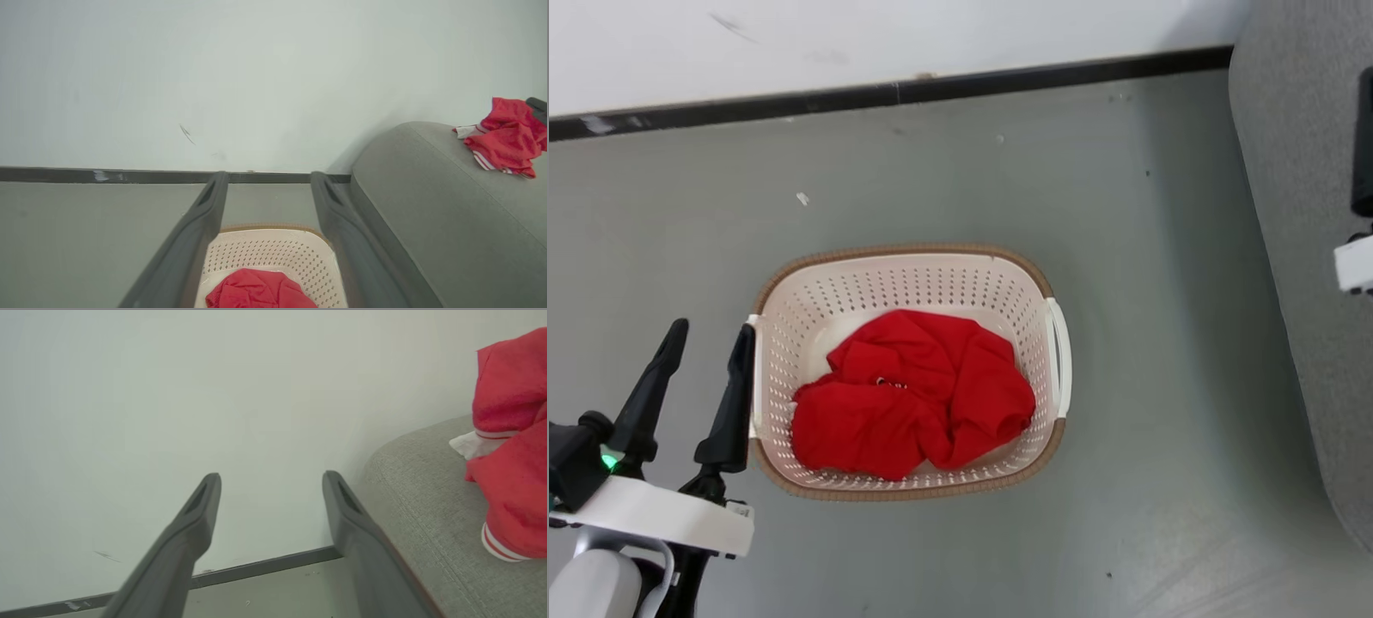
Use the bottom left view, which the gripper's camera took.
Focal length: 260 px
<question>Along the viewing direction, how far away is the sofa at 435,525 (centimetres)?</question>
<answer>approximately 22.5 centimetres</answer>
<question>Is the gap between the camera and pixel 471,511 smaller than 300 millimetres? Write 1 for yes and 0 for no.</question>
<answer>1</answer>
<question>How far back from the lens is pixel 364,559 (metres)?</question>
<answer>approximately 0.073 metres</answer>
